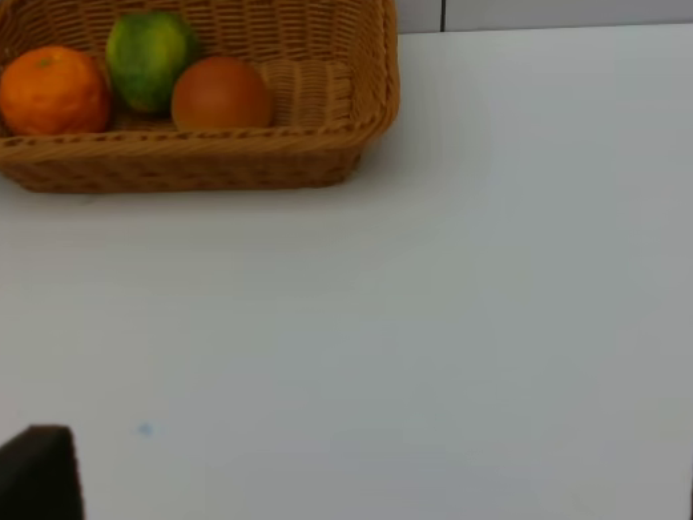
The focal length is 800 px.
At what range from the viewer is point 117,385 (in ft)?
1.461

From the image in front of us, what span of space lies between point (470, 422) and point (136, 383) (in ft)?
0.599

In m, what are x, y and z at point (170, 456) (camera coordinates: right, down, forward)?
(-0.089, 0.100, 0.413)

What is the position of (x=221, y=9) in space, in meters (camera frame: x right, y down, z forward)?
(-0.094, -0.189, 0.610)

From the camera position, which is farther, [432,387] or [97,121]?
[97,121]

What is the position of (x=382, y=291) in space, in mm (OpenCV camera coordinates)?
(22, 19, 479)

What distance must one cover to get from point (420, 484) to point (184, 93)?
0.941 feet

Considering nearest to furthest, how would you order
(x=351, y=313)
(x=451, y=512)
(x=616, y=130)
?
1. (x=451, y=512)
2. (x=351, y=313)
3. (x=616, y=130)

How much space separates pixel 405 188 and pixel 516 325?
0.437 ft

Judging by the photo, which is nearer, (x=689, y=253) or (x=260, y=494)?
(x=260, y=494)

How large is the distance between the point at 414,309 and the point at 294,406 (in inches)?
3.64

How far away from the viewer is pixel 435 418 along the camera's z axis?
0.418m

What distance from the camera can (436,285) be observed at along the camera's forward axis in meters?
0.480

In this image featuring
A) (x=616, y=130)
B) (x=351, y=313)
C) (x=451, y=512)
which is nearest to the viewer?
(x=451, y=512)

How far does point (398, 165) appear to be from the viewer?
21.87 inches

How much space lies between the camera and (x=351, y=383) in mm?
436

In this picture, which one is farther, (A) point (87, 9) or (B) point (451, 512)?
(A) point (87, 9)

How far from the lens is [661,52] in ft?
2.057

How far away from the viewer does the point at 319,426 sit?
0.419 meters

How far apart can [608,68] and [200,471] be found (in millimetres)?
430

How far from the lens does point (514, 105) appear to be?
1.950ft

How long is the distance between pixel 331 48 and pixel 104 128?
0.614 feet

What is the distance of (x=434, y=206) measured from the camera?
52.6 cm
